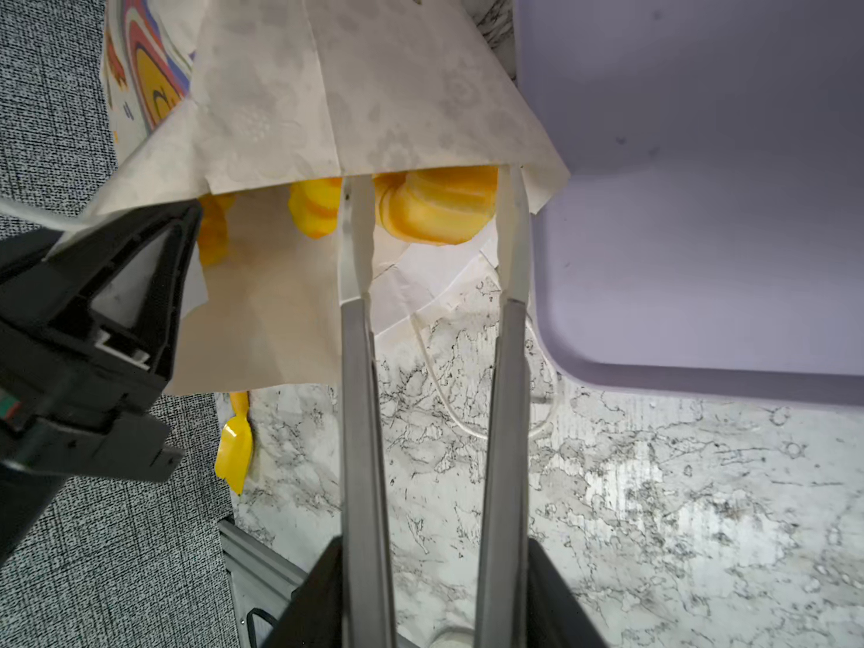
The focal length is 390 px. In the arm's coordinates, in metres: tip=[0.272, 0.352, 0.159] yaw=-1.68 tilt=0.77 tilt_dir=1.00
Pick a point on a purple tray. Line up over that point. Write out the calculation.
Purple tray: pixel (804, 182)
Going straight down, the gripper lands at: (616, 406)
Gap right in the image: about 0.061 m
Gap up in the image: about 0.095 m
Image right, in the arm's axes = (cos(yaw), sin(yaw)) = (cos(-1.68), sin(-1.68)) = (-0.109, -0.994)
Image up, in the arm's axes = (-sin(yaw), cos(yaw)) = (0.994, -0.109)
Move = gap right * image right + gap up * image up = 0.061 * (-0.109, -0.994) + 0.095 * (0.994, -0.109) = (0.088, -0.071) m
New position = tip + move = (0.272, 0.352) + (0.088, -0.071) = (0.360, 0.281) m
Length of the move = sqrt(0.088^2 + (-0.071)^2) = 0.113 m
Lined up before the move (within 0.02 m)? 0.113 >= 0.02, so no
